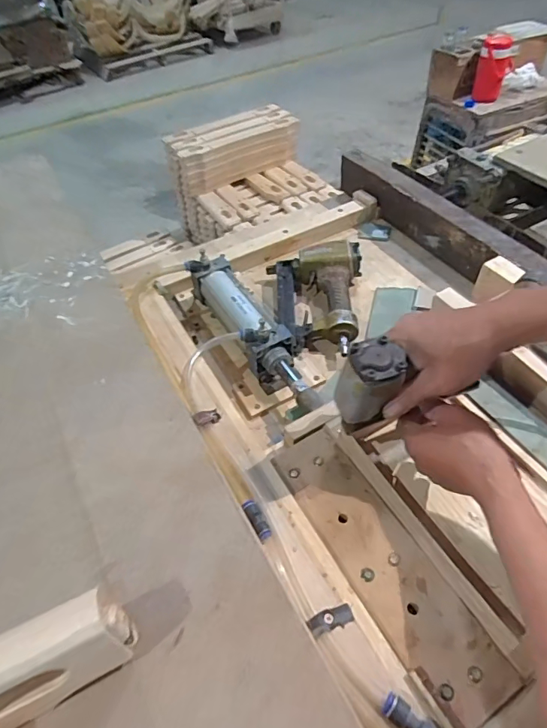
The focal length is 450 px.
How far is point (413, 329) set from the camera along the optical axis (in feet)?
1.388

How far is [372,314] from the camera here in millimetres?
747

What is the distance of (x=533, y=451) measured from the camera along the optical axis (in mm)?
541

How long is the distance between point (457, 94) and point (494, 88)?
0.486 ft

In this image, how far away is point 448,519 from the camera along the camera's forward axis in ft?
1.660

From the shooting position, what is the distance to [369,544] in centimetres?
43.9

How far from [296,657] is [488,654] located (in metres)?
0.180

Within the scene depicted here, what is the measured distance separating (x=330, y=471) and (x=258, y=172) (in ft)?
4.936

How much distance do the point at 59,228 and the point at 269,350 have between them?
0.368m

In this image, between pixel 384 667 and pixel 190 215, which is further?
pixel 190 215

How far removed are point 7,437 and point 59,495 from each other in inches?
3.77

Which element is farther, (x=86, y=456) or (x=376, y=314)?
(x=376, y=314)

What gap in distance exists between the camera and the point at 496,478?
0.372 metres

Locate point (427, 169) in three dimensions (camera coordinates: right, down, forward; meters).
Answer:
(0.343, -0.434, 1.005)

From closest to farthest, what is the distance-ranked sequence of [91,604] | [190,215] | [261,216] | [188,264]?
[91,604] < [188,264] < [261,216] < [190,215]

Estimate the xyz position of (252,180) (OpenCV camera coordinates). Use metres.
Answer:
(-0.082, -0.705, 1.726)

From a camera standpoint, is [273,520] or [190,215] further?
[190,215]

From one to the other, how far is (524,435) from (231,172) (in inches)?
57.84

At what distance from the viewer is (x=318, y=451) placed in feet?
1.671

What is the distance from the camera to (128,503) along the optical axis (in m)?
0.388

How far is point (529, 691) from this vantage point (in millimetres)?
350

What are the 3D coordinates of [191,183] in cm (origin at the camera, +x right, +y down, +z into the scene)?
(-29.2, -64.7, 161.1)

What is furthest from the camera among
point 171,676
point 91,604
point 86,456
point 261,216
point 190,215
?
point 190,215
